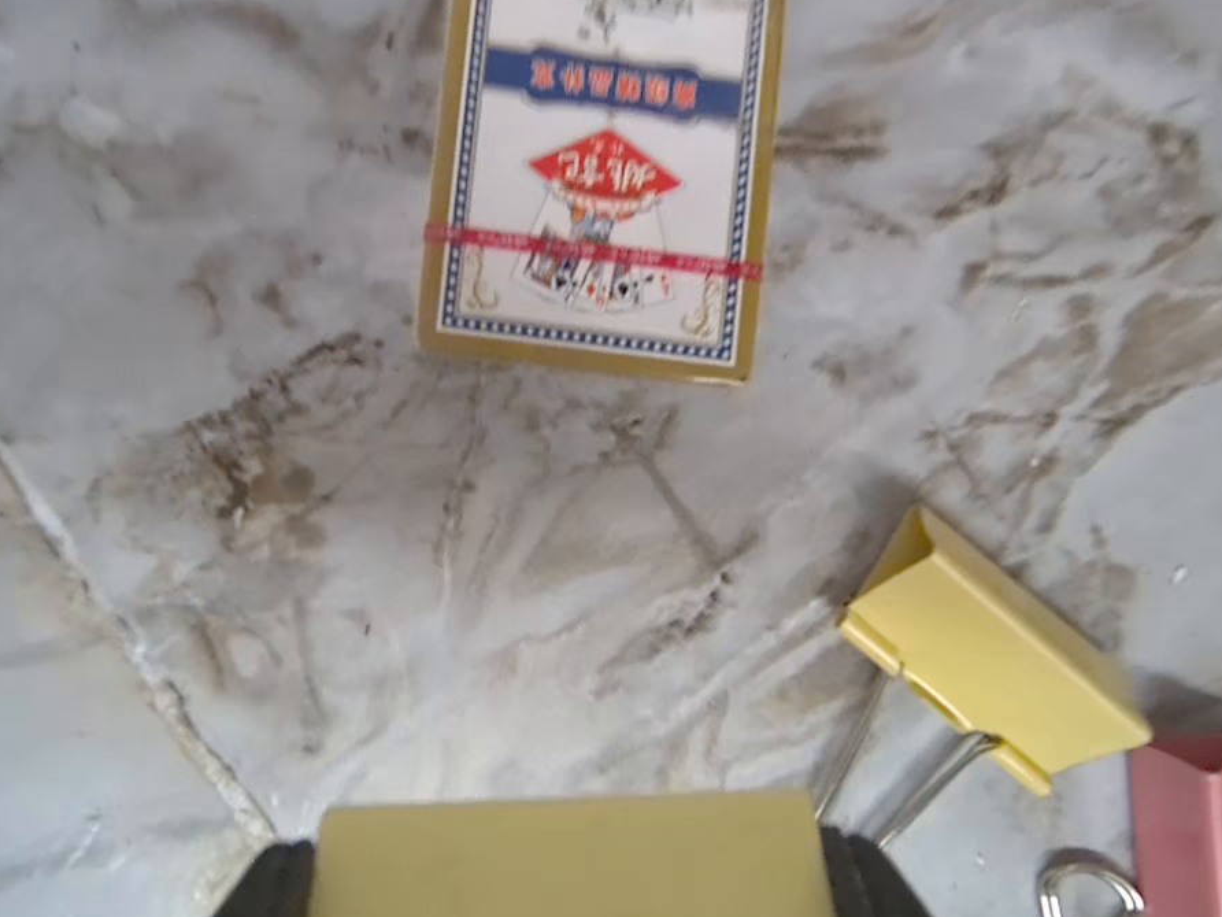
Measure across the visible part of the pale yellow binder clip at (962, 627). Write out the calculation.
Physical size ≈ 5.0 cm
Endpoints: (926, 510), (1007, 771)
Size in the image = √((1007 - 926)² + (771 - 510)²) = 273 px
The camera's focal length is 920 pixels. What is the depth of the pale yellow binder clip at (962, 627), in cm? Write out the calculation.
Depth = focal length × physical size / size in the image = 920 × 5.0 / 273 = 16.8 cm
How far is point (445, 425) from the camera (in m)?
0.17
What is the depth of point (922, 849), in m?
0.18
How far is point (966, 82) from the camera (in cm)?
18.1
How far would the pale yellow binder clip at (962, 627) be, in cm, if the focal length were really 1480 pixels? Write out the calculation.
Depth = focal length × physical size / size in the image = 1480 × 5.0 / 273 = 27.1 cm
